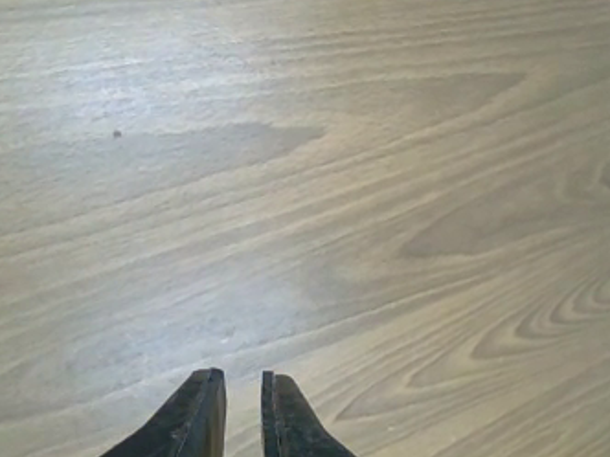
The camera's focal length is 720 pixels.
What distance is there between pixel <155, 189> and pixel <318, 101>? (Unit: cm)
About 8.5 centimeters
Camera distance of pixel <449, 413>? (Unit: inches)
About 14.6 inches
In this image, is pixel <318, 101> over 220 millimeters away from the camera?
Yes
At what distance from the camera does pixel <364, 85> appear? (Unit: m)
About 0.329 meters
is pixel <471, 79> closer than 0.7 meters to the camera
Yes
